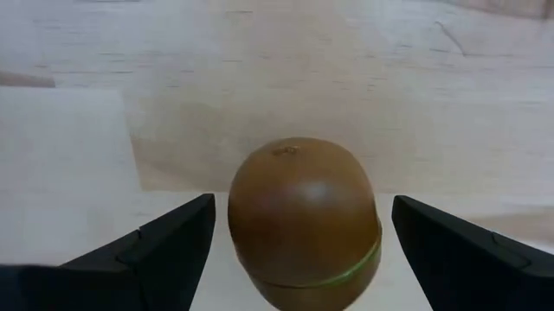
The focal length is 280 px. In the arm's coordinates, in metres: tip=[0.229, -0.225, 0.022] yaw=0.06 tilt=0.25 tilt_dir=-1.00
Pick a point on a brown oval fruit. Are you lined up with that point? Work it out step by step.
Brown oval fruit: at (305, 225)
Where the gripper would land: (304, 206)
Gap right in the picture ≈ -0.004 m
Gap up in the picture ≈ 0.009 m, ignoring height (the point only appears below the landing spot because of the viewpoint)
Picture right, in the arm's axes = (cos(yaw), sin(yaw)) = (cos(0.06), sin(0.06)) = (0.998, 0.060)
Picture up, in the arm's axes = (-sin(yaw), cos(yaw)) = (-0.060, 0.998)
Move = gap right × picture right + gap up × picture up = -0.004 × (0.998, 0.060) + 0.009 × (-0.060, 0.998) = (-0.005, 0.009) m
Target = tip + move = (0.229, -0.225) + (-0.005, 0.009) = (0.224, -0.216) m
Length of the move = √((-0.005)² + 0.009²) = 0.010 m
Lined up (within 0.02 m)? 0.010 < 0.02, so yes
